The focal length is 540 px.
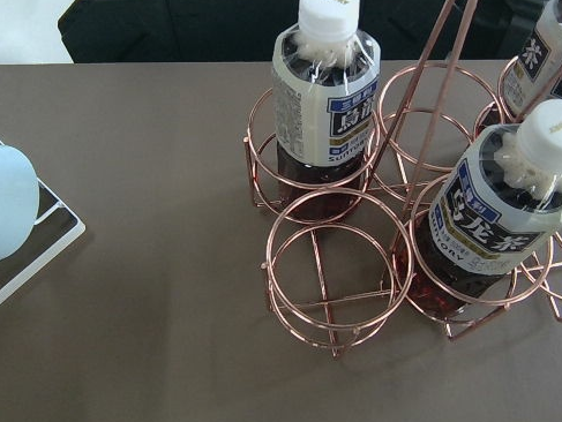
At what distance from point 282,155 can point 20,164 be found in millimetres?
170

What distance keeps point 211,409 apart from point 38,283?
0.17m

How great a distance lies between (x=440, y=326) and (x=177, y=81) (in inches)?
12.62

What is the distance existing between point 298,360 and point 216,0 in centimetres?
32.7

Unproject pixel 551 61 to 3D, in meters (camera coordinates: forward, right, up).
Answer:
(0.315, 0.164, 0.091)

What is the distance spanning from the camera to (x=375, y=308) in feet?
1.39

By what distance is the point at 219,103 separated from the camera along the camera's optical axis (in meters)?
0.50

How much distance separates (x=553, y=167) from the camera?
239 mm

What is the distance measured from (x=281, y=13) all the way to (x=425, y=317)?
0.31 meters

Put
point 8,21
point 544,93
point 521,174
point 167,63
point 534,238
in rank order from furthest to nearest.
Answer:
point 8,21 > point 167,63 > point 544,93 > point 534,238 > point 521,174

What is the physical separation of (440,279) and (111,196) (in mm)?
277

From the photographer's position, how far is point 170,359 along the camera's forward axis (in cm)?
41.0

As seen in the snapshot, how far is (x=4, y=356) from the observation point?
1.350ft

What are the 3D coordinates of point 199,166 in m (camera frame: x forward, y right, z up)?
(0.471, -0.071, 0.039)

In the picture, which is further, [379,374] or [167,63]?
[167,63]

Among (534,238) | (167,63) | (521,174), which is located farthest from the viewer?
(167,63)

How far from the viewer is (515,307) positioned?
424 mm

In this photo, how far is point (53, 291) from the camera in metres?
0.43

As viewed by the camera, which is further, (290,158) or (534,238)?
(290,158)

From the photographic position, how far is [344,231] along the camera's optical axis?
45.0cm

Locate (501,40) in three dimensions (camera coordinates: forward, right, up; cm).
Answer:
(54.5, 23.1, 17.8)

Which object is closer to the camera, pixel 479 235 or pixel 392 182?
pixel 479 235

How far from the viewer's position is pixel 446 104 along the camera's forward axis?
496mm
